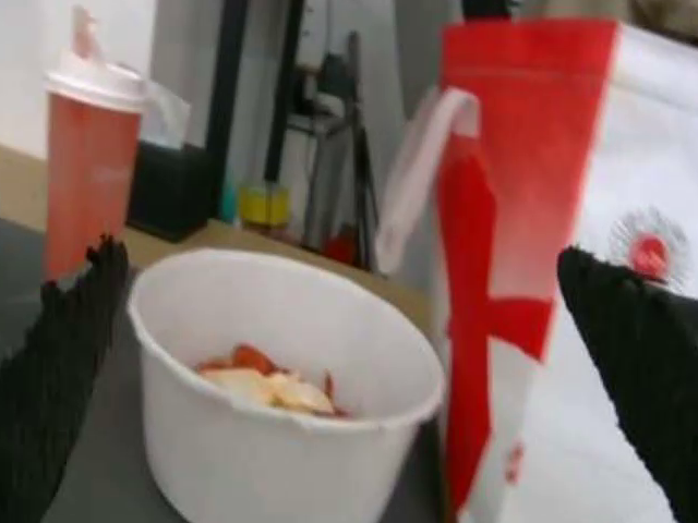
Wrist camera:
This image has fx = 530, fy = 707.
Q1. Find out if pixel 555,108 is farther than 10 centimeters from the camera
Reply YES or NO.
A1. YES

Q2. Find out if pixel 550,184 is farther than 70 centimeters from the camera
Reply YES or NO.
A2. NO

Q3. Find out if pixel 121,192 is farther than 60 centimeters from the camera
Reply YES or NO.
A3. NO

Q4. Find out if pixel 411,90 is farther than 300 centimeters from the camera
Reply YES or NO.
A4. NO

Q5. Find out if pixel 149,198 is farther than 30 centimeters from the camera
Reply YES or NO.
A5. YES

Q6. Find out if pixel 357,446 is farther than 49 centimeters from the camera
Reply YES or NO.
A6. NO

